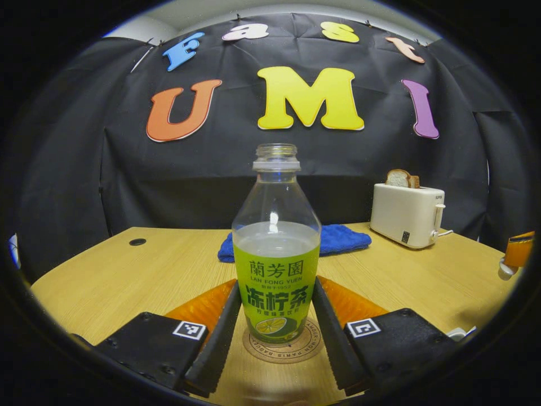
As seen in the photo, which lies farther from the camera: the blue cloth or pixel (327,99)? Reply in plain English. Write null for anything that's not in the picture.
My answer is pixel (327,99).

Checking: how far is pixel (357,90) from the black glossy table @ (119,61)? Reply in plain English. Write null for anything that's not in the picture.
null

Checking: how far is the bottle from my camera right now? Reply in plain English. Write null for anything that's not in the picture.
It's 9.6 cm away.

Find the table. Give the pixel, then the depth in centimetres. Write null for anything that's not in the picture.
(139,276), 24.2 cm

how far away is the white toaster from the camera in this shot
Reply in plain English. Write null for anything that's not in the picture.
Its depth is about 32.7 cm.

